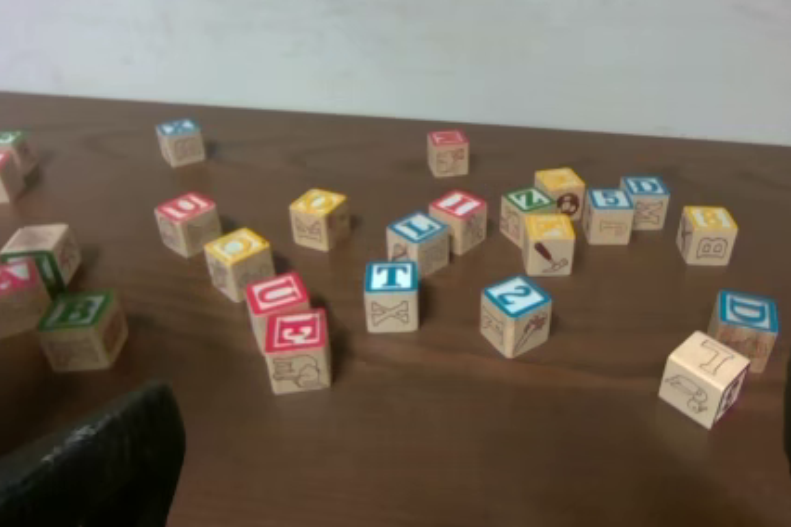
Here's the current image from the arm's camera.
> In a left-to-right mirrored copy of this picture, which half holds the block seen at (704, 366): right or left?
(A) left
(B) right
(A)
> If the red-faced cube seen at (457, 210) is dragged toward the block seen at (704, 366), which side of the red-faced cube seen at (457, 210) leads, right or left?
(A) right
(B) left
(A)
